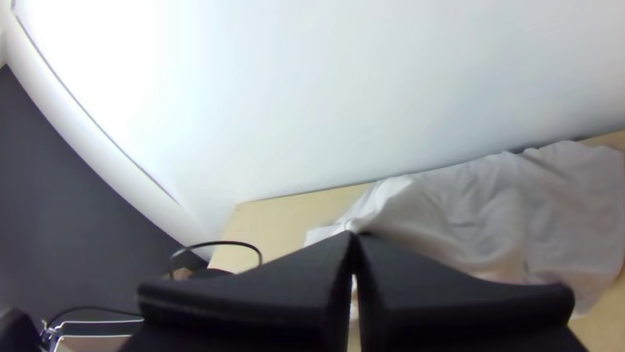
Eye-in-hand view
sensor-to-spot at pixel 590,218 distance: 319 millimetres
the spot at pixel 587,287 range from camera: 267 millimetres
the spot at pixel 597,71 observed depth: 328 millimetres
true distance the spot at pixel 191,208 to the spot at pixel 581,18: 1330 millimetres
lens-to-spot at pixel 581,18 distance: 285 millimetres
depth of the spot at pixel 114,307: 1400 millimetres
less depth (the spot at pixel 331,88 vs the spot at pixel 191,208): the spot at pixel 331,88
line length the spot at pixel 114,307 to the spot at pixel 597,71: 2146 millimetres
